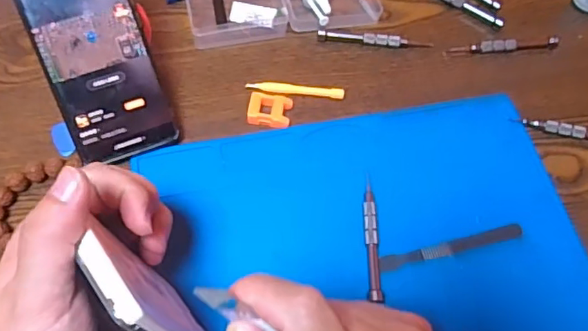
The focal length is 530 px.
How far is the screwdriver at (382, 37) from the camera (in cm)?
47.6
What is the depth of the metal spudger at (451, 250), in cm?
39.2
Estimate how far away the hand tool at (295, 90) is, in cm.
44.7
